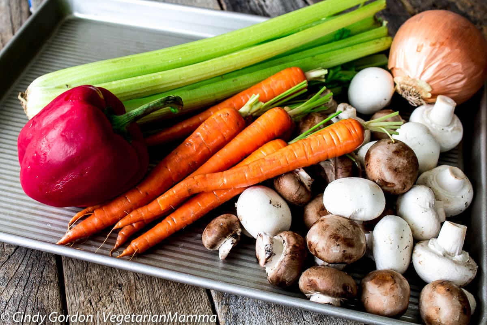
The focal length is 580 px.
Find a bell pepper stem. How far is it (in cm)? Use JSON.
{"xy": [141, 113], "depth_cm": 43.7}
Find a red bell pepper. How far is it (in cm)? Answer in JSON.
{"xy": [84, 148], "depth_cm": 41.5}
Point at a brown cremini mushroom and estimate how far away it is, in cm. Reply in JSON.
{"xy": [327, 285], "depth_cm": 39.1}
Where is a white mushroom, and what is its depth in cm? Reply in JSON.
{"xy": [445, 256], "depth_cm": 41.3}
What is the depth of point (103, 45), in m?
0.622
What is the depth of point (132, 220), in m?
0.443
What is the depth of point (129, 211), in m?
0.454
